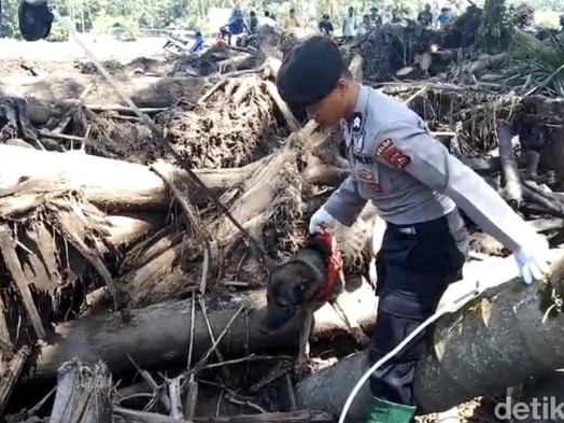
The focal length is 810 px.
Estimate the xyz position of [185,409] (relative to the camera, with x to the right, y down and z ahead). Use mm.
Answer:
(-403, 828, 3369)

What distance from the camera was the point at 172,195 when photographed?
4125 mm

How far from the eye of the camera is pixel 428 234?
3.07m

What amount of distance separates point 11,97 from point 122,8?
192 feet

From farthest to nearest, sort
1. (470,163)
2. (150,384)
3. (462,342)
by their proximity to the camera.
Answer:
(470,163)
(150,384)
(462,342)

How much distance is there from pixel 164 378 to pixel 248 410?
1.32ft

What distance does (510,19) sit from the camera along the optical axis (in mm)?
12680

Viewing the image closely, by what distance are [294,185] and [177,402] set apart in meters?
1.42

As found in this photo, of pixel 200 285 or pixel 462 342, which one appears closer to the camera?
pixel 462 342

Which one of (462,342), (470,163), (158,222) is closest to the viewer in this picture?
(462,342)

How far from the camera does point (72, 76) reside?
6506 mm

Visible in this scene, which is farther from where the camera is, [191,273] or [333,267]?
[191,273]

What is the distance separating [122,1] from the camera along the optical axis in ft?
206

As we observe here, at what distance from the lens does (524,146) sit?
5.83 m

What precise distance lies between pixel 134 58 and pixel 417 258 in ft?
39.6

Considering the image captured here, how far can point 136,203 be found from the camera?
160 inches

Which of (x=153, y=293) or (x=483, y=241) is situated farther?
(x=483, y=241)

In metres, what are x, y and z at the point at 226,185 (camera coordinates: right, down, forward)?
(-0.30, -0.14, 4.41)

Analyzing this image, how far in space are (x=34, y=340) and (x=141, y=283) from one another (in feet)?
1.90

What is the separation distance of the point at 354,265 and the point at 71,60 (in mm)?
9867

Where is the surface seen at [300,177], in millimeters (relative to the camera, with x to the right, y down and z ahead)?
(101, -186, 4379)

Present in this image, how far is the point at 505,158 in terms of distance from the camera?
5512 mm

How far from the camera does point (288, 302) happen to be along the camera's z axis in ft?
10.6
